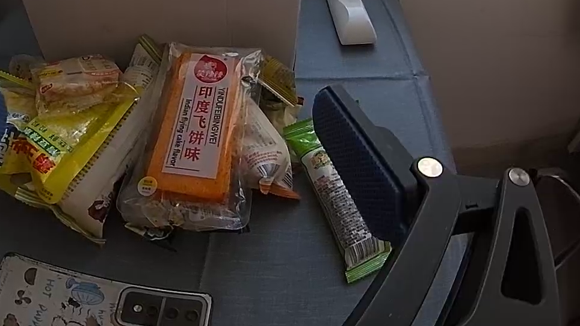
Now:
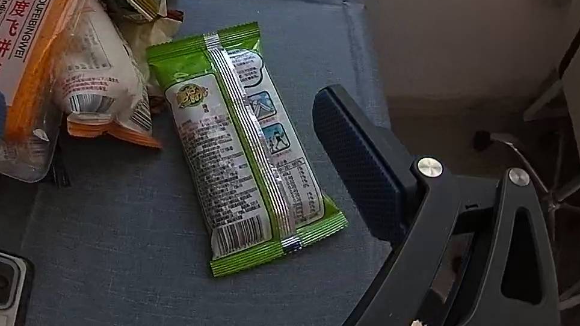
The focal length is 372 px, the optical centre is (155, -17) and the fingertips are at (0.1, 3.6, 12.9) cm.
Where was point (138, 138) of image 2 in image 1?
[288, 193]
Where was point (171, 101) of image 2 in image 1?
[306, 165]
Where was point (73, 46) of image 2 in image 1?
[244, 131]
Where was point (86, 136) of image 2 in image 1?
[264, 193]
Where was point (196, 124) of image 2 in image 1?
[328, 178]
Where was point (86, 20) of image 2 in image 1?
[249, 111]
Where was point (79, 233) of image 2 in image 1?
[245, 269]
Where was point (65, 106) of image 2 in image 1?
[255, 173]
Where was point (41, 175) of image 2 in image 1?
[242, 226]
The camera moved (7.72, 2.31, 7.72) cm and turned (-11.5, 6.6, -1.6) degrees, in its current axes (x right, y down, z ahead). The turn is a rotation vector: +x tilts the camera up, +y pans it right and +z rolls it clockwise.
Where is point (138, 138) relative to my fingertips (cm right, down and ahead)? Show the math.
Same point in image 1: (288, 193)
Lens distortion: too large to triangulate
Depth by eye ≈ 19.9 cm
Right of the camera ≈ -1.0 cm
Down from the camera ≈ 8.8 cm
Offset = (right, down, depth) - fingertips = (-1.0, 8.8, 19.9) - (0.1, 3.6, 12.9) = (-1.1, 5.2, 7.0) cm
Between the fingers? no
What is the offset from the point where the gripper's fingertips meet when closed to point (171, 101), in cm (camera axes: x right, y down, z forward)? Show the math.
Same point in image 1: (306, 165)
Lens distortion: too large to triangulate
Depth by eye ≈ 21.7 cm
Right of the camera ≈ 0.9 cm
Down from the camera ≈ 7.2 cm
Offset = (right, down, depth) - fingertips = (0.9, 7.2, 21.7) - (0.1, 3.6, 12.9) = (0.8, 3.6, 8.8) cm
Between the fingers? no
